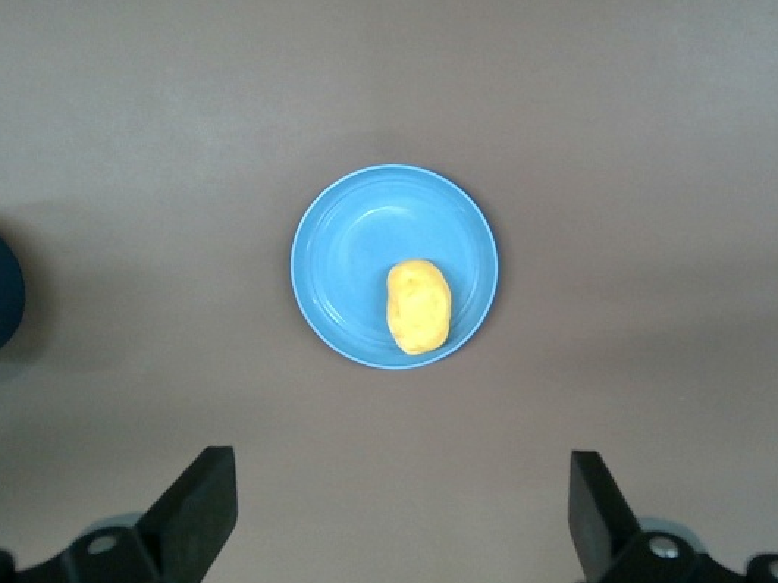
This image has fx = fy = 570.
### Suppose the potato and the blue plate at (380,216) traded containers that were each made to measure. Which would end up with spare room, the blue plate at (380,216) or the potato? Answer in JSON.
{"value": "the potato"}

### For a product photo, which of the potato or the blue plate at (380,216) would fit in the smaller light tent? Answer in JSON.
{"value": "the potato"}

